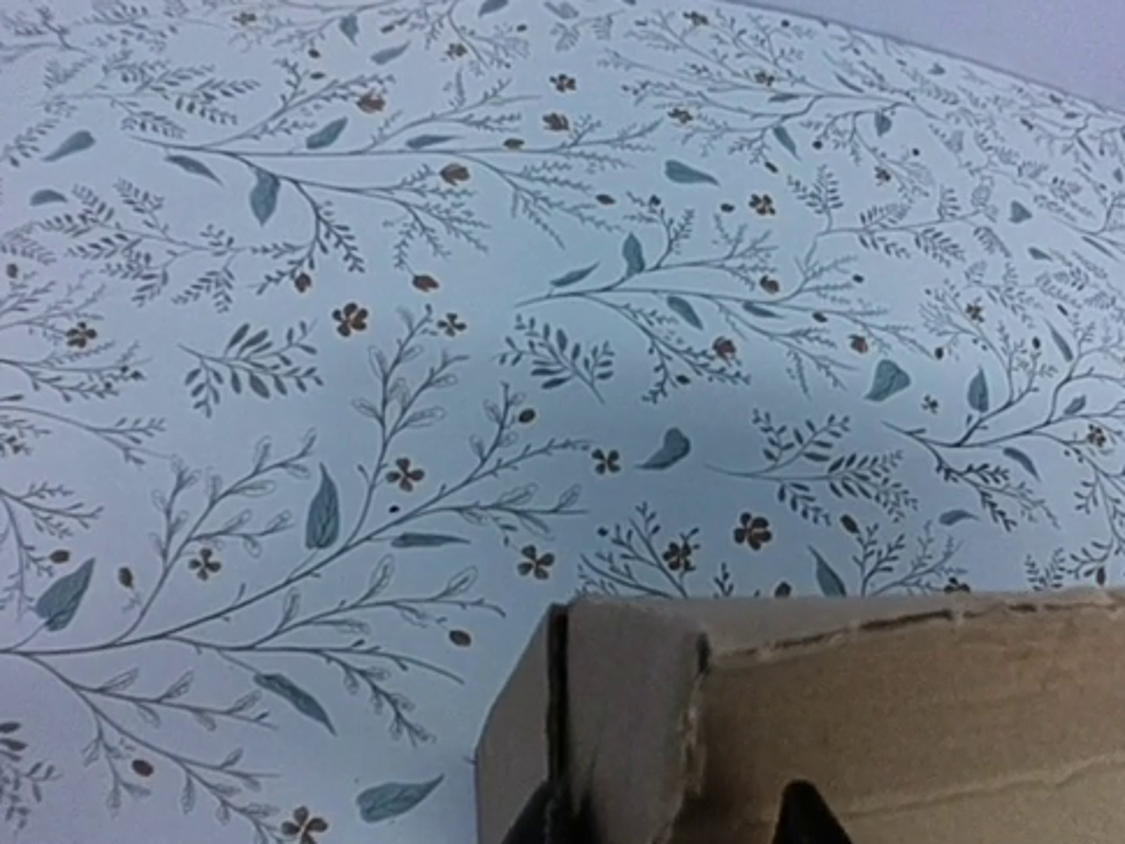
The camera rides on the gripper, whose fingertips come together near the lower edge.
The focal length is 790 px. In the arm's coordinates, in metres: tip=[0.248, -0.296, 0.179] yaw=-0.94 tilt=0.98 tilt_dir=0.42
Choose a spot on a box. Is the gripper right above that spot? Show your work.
Box: pixel (1040, 761)
Spot straight below the gripper: (519, 817)
Gap right in the image ≈ 0.086 m
Gap up in the image ≈ 0.007 m
Image right, in the arm's axes = (cos(yaw), sin(yaw)) = (cos(-0.94), sin(-0.94)) = (0.590, -0.808)
Image up, in the arm's axes = (-sin(yaw), cos(yaw)) = (0.808, 0.590)
Move = gap right * image right + gap up * image up = 0.086 * (0.590, -0.808) + 0.007 * (0.808, 0.590) = (0.056, -0.065) m
New position = tip + move = (0.248, -0.296) + (0.056, -0.065) = (0.304, -0.361) m
Length of the move = sqrt(0.056^2 + (-0.065)^2) = 0.086 m
Lined up (within 0.02 m)? 0.086 >= 0.02, so no
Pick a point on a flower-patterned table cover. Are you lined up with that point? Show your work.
Flower-patterned table cover: pixel (400, 302)
Spot straight below the gripper: (519, 817)
Gap right in the image ≈ -0.070 m
Gap up in the image ≈ 0.211 m
Image right, in the arm's axes = (cos(yaw), sin(yaw)) = (cos(-0.94), sin(-0.94)) = (0.590, -0.808)
Image up, in the arm's axes = (-sin(yaw), cos(yaw)) = (0.808, 0.590)
Move = gap right * image right + gap up * image up = -0.070 * (0.590, -0.808) + 0.211 * (0.808, 0.590) = (0.129, 0.181) m
New position = tip + move = (0.248, -0.296) + (0.129, 0.181) = (0.377, -0.115) m
Length of the move = sqrt(0.129^2 + 0.181^2) = 0.222 m
Lined up (within 0.02 m)? 0.222 >= 0.02, so no
